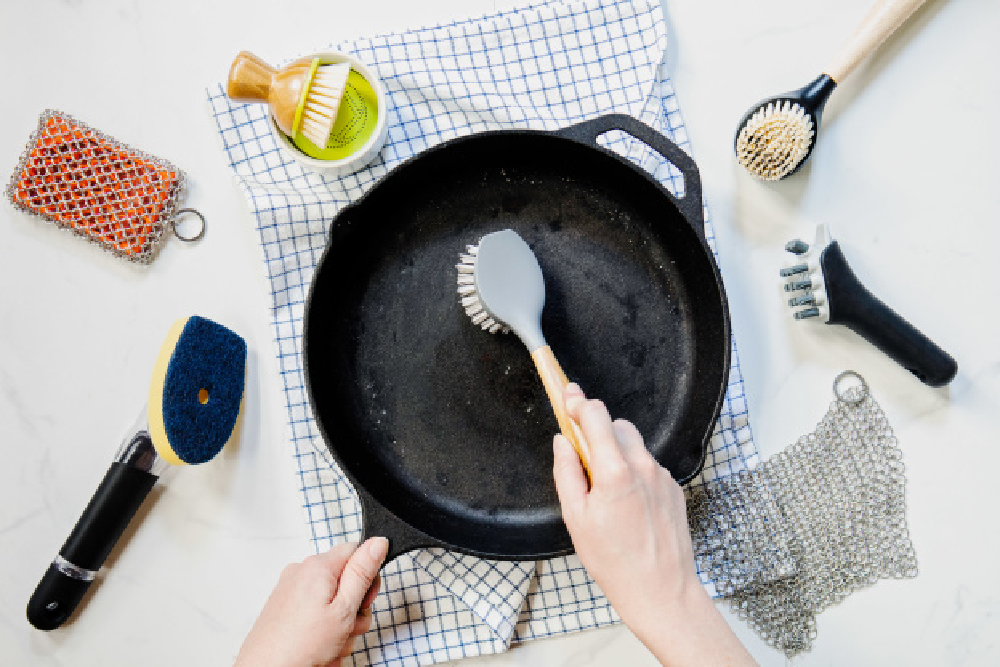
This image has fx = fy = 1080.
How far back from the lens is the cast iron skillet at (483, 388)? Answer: Close to 80.0 cm.
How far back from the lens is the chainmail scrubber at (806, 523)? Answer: Close to 80.2 cm.
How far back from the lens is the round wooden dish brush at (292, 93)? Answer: Close to 74.4 cm.
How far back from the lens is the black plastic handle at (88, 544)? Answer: Close to 80.4 cm.
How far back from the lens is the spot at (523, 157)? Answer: Close to 81.2 cm.
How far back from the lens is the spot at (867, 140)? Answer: Close to 82.6 cm.
